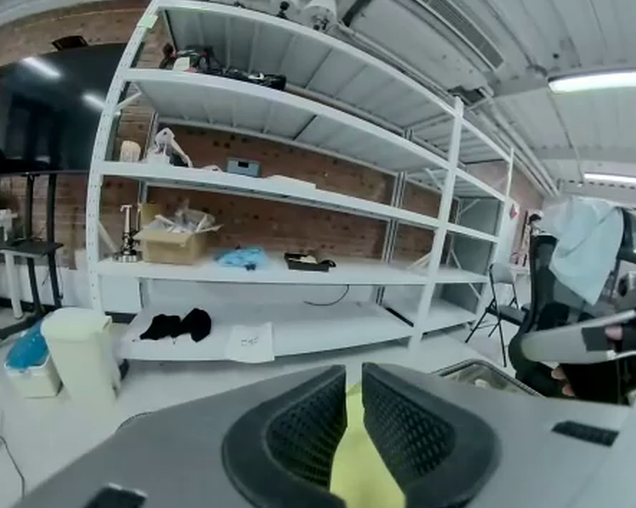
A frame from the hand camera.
Estimate how far from the lens pixel <289, 279> is. Roughly is fine. -> 1.1 m
Does this frame include the white shelving? Answer yes or no. -> yes
how far apart pixel <296, 128> and pixel <375, 182>
Roughly is fine. -> 0.9 m
